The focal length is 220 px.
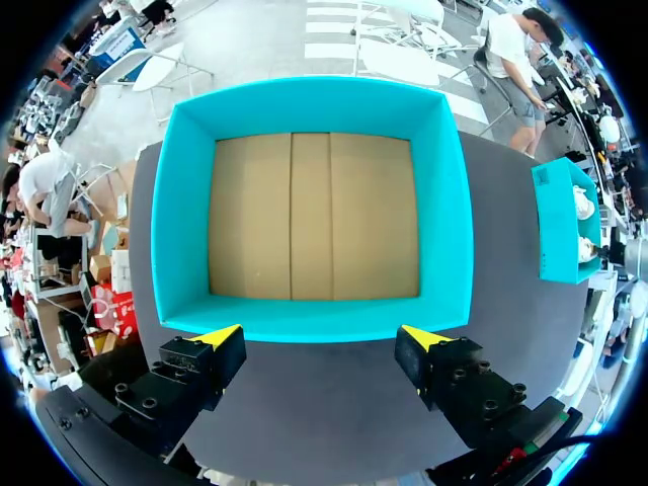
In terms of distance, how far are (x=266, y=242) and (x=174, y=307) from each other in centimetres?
17.3

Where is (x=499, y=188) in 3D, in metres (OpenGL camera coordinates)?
(0.393, 0.131, -0.340)

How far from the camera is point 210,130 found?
288mm

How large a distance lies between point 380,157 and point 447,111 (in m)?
0.148

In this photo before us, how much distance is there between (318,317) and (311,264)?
9.8 cm

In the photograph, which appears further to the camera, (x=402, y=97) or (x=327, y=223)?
(x=327, y=223)

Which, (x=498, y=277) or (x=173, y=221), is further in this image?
(x=498, y=277)

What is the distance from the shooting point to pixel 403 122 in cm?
28.0

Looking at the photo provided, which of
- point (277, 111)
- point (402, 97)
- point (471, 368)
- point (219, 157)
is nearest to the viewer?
point (471, 368)

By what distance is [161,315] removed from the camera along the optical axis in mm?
195

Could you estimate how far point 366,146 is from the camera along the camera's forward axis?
331mm

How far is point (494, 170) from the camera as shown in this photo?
340 mm

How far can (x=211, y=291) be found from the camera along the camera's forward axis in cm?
33.1

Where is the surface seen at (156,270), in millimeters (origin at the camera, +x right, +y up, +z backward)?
(-196, -27, -197)

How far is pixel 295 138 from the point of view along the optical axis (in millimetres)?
330

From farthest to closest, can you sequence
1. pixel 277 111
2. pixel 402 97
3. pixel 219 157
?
pixel 219 157 > pixel 277 111 > pixel 402 97

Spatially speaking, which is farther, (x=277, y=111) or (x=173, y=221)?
(x=277, y=111)

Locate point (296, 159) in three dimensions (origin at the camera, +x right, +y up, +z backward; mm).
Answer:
(-43, 145, -330)

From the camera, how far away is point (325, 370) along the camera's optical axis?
33.8 cm

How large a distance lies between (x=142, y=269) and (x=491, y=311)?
75.4 cm

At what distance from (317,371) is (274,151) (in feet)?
1.276

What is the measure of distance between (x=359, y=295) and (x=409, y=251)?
0.358 ft

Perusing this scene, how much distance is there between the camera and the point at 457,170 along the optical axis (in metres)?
0.209
